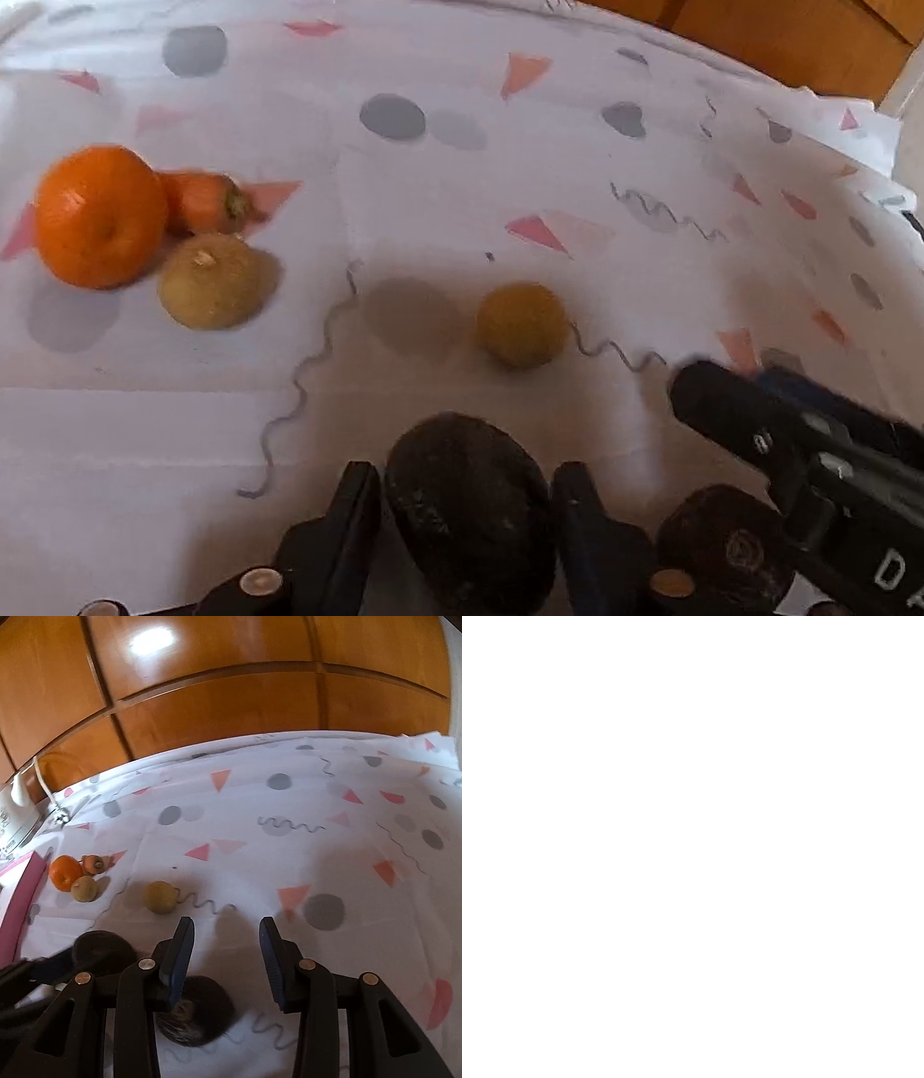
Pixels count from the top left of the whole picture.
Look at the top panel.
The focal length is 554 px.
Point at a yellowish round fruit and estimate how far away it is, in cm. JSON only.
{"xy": [522, 324], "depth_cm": 15.8}
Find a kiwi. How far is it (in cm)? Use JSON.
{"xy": [218, 281], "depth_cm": 12.9}
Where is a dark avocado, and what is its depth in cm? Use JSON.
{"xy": [473, 518], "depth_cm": 9.7}
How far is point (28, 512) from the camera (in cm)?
9.1
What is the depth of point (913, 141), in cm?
48.6
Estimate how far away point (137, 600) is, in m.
0.091
